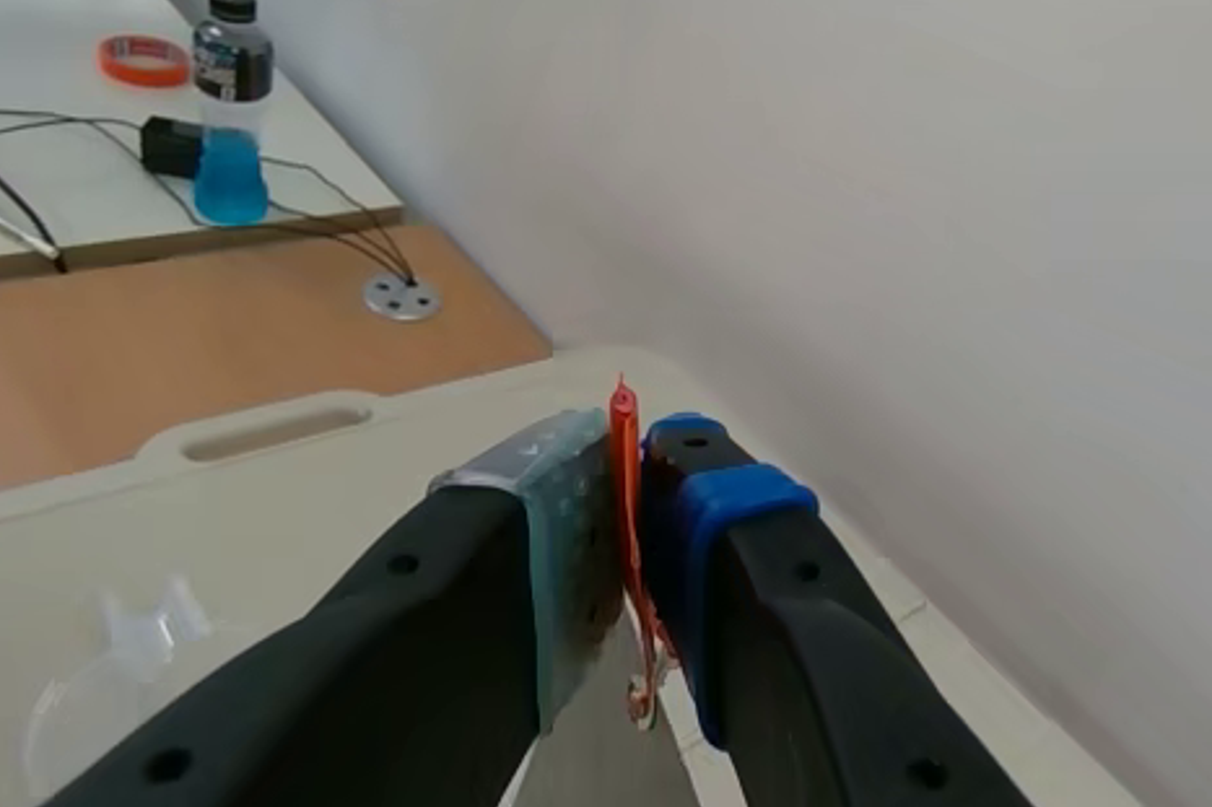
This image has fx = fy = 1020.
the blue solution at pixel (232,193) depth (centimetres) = 101.6
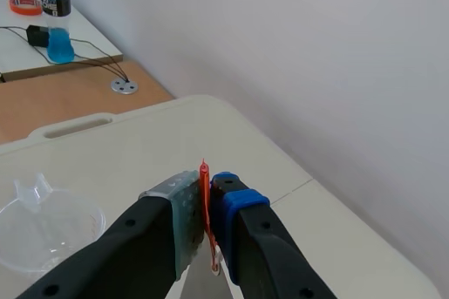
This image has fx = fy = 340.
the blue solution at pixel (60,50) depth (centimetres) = 95.2
